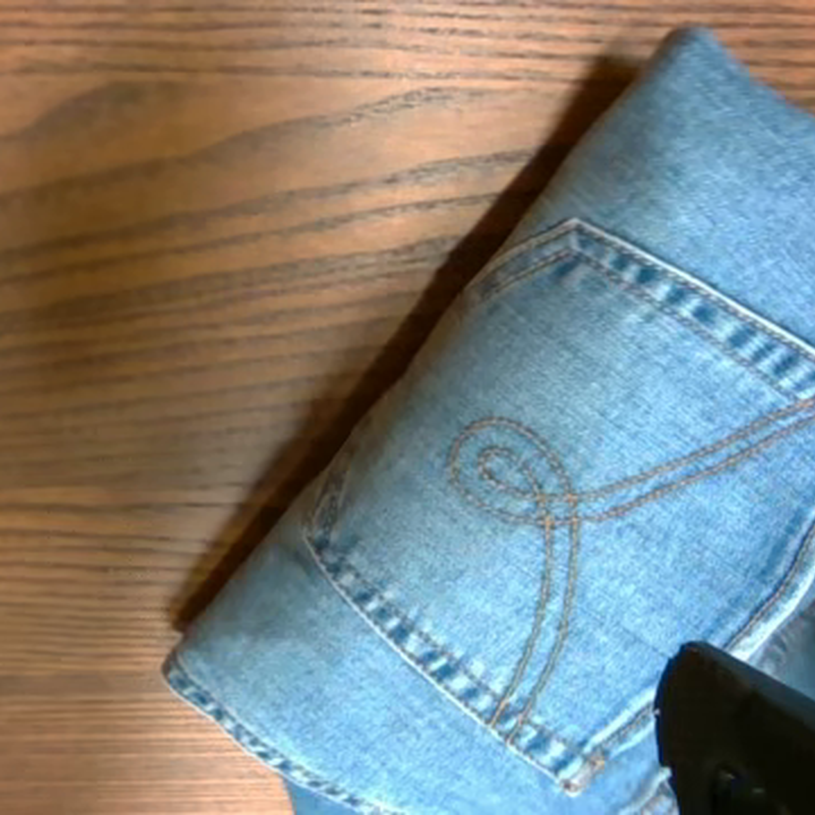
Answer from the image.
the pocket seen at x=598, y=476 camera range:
18.0 cm.
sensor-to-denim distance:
17.7 cm.
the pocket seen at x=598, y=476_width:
11.3 cm.
